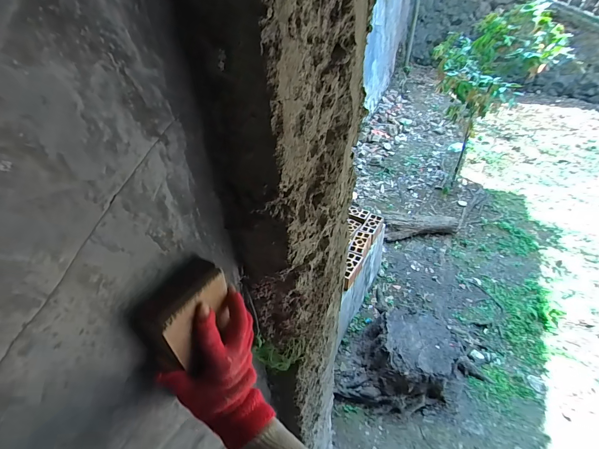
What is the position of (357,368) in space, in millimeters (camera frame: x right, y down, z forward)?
(429, 1064, 2347)

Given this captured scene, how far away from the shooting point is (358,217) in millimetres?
2777

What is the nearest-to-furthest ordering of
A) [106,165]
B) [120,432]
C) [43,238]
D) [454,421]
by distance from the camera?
1. [43,238]
2. [106,165]
3. [120,432]
4. [454,421]

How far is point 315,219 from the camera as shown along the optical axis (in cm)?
41.0

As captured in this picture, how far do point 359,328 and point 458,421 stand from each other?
0.89m

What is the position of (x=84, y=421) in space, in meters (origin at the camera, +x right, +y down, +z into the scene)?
(-0.206, 0.189, 0.305)

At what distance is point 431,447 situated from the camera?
2124mm

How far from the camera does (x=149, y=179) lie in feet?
0.94

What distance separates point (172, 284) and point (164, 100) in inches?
7.62

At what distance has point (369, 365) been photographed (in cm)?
232.2

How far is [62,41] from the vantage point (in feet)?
0.66

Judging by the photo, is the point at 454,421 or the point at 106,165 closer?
the point at 106,165

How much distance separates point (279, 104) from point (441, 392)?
2.58 meters

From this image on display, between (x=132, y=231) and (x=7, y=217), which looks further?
(x=132, y=231)

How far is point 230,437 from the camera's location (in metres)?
0.36

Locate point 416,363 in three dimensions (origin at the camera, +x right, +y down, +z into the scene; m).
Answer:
(0.794, 0.948, 2.165)

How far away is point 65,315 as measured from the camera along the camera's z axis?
257mm

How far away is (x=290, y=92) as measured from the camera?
0.28m

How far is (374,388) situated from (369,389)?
0.03 metres

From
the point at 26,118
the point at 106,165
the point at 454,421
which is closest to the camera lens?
the point at 26,118

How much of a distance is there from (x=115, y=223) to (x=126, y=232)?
0.050 ft

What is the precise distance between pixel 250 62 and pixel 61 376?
1.013 feet
